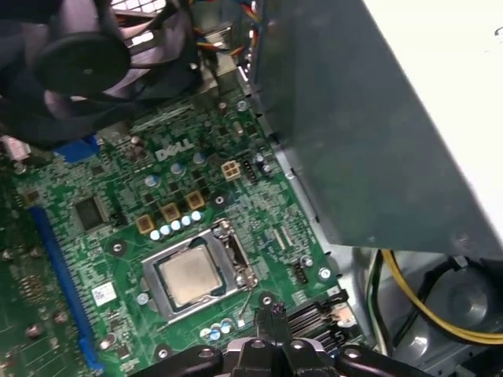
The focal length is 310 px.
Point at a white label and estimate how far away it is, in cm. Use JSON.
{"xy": [104, 294], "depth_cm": 20.2}
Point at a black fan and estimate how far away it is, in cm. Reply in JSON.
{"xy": [74, 80], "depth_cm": 12.4}
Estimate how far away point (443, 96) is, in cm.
8.1
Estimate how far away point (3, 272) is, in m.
0.152
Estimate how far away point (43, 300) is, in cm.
17.0
